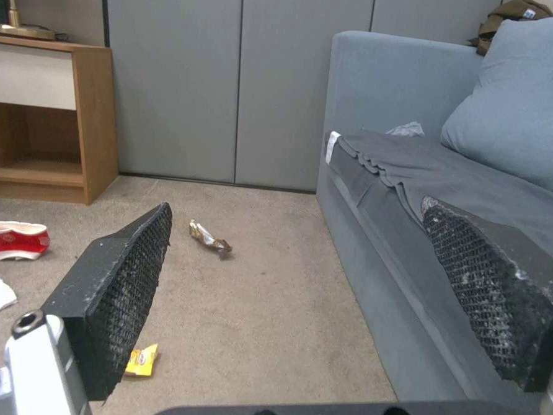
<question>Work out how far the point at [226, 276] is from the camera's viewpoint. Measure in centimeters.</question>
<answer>~89.0 cm.</answer>
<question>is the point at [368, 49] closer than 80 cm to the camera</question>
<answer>Nope.</answer>
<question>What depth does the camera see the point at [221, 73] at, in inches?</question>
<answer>~48.9 in.</answer>
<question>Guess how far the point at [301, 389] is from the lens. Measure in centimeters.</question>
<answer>~62.0 cm.</answer>
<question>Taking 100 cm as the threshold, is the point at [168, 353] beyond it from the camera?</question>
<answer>Nope.</answer>
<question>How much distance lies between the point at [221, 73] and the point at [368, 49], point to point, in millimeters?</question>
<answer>~580 mm.</answer>
